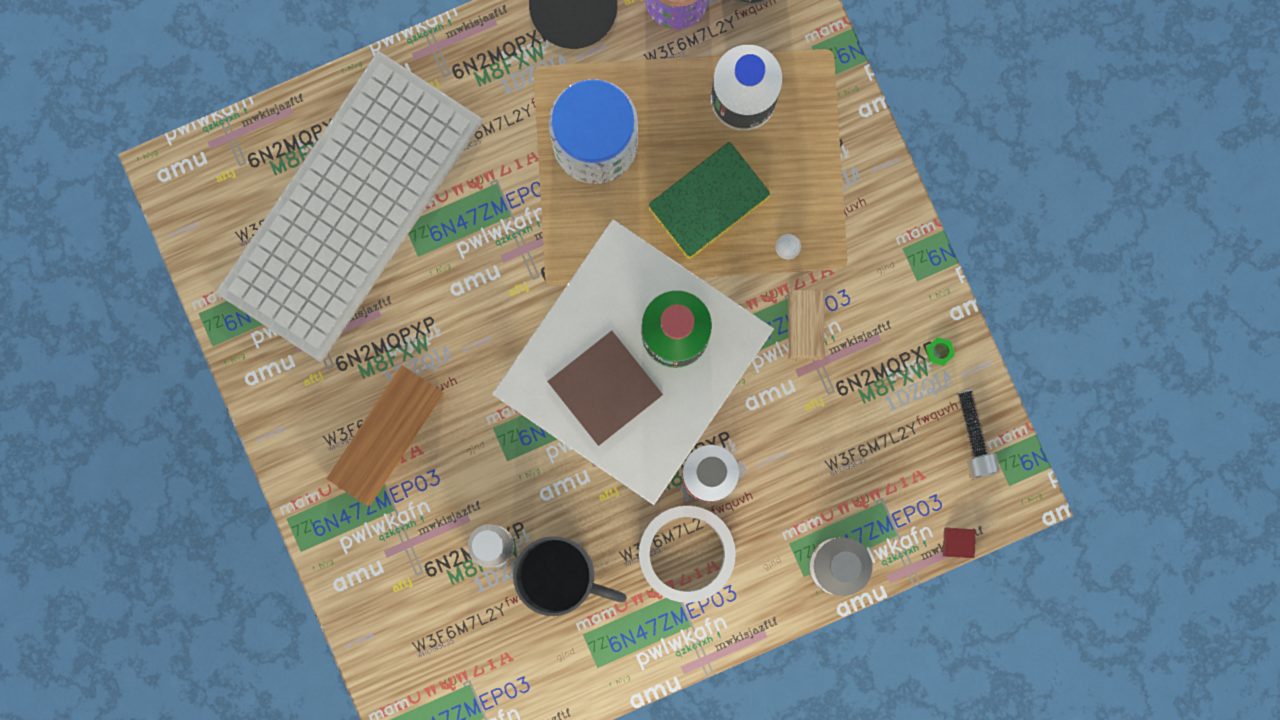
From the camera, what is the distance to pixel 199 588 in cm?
330.4

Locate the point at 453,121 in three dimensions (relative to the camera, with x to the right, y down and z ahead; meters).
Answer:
(-0.192, -0.245, 2.723)

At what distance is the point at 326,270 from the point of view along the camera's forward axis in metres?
2.71

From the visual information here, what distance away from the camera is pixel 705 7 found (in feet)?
8.92

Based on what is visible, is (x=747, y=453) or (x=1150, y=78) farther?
(x=1150, y=78)

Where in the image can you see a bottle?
(710, 473)

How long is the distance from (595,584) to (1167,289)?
1.05m

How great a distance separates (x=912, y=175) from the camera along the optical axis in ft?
8.97

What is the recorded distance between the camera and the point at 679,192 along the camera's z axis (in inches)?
106.43

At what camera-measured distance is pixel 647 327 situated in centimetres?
241.8

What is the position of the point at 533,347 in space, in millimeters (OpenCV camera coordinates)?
(-102, -12, 2522)

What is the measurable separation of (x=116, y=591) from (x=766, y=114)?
3.727ft

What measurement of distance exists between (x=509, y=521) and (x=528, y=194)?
33.8cm

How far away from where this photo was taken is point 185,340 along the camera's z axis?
130.98 inches

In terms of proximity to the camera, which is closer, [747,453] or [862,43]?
[747,453]

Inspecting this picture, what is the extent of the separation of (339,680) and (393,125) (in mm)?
868

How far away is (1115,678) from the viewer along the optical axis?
3295 millimetres
